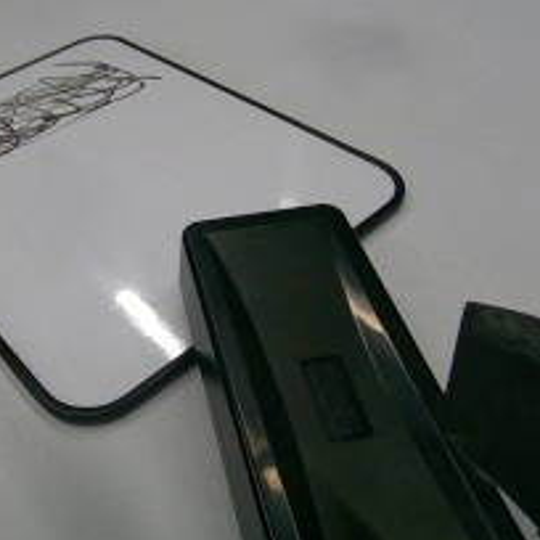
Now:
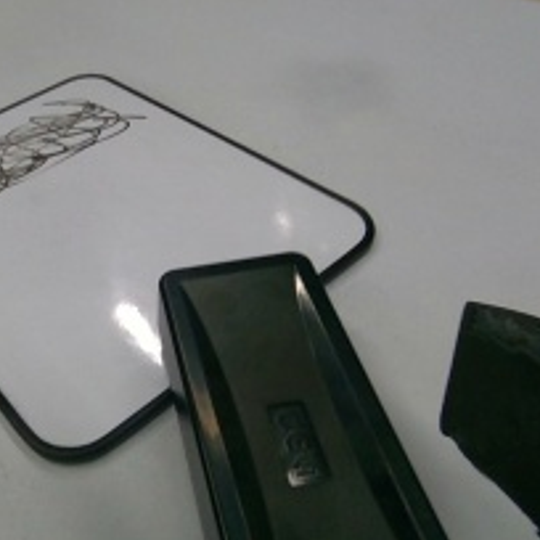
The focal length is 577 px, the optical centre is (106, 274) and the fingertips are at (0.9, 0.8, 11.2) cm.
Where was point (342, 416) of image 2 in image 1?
[383, 372]
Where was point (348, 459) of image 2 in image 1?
[390, 415]
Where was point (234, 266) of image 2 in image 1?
[261, 218]
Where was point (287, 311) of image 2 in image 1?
[320, 264]
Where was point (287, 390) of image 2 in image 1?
[322, 345]
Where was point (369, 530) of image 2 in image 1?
[416, 489]
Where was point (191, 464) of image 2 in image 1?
[218, 423]
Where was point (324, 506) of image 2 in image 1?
[365, 463]
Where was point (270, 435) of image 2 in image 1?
[306, 390]
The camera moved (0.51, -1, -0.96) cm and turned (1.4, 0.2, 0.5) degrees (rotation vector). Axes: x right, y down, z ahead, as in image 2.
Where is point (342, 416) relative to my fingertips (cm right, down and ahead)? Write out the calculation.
In image 1: (383, 372)
Lens distortion: small
Without the rotation = (383, 372) rotated by (-1.4, -0.2, -0.5) degrees = (383, 384)
Disparity in x = 383 - 342 = 41 px
Pixels from centre = 383 - 106 = 277 px
Depth = (focal length · move right - pixels from centre · move ahead) / disparity = (577 · 0.51 - 277 · (-0.96)) / 41 = (294.27 - (-265.92)) / 41 = 560.19 / 41 = 13.7 cm
Right of the camera = (x - centre x) · depth / focal length = (342 - 106) · 13.7 / 577 = 5.6 cm
Down from the camera = (y - centre y) · depth / focal length = (416 - 274) · 13.7 / 577 = 3.4 cm
Offset = (right, down, depth) - fingertips = (5.6, 3.4, 13.7) - (0.9, 0.8, 11.2) = (4.7, 2.6, 2.5) cm
Between the fingers? no
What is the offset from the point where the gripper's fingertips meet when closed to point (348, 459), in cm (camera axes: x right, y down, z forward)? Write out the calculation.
In image 1: (390, 415)
Lens distortion: small
Without the rotation = (390, 415) rotated by (-1.4, -0.2, -0.5) degrees = (391, 427)
Disparity in x = 391 - 348 = 43 px
Pixels from centre = 391 - 106 = 285 px
Depth = (focal length · move right - pixels from centre · move ahead) / disparity = (577 · 0.51 - 285 · (-0.96)) / 43 = (294.27 - (-273.6)) / 43 = 567.87 / 43 = 13.2 cm
Right of the camera = (x - centre x) · depth / focal length = (348 - 106) · 13.2 / 577 = 5.5 cm
Down from the camera = (y - centre y) · depth / focal length = (459 - 274) · 13.2 / 577 = 4.2 cm
Offset = (right, down, depth) - fingertips = (5.5, 4.2, 13.2) - (0.9, 0.8, 11.2) = (4.6, 3.4, 2.0) cm
Between the fingers? no
